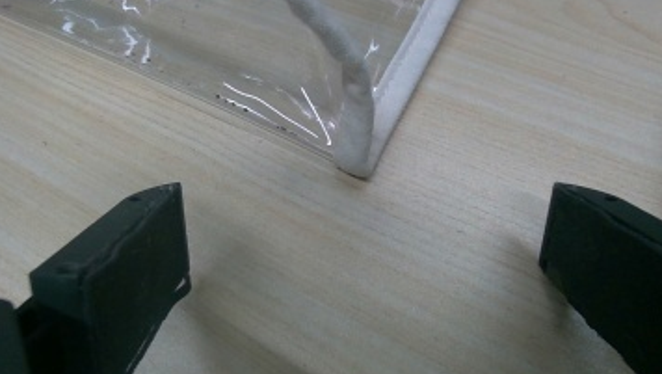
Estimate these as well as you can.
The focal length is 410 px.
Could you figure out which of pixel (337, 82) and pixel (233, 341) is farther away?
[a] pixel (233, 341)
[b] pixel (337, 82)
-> b
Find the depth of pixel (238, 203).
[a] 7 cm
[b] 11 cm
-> b
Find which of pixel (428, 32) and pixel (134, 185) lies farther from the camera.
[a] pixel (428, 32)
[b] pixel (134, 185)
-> a
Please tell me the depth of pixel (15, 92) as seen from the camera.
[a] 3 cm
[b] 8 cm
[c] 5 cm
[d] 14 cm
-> d
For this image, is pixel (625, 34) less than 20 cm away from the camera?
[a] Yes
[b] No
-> a
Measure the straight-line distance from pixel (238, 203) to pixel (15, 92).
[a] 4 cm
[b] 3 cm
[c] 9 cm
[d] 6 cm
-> c
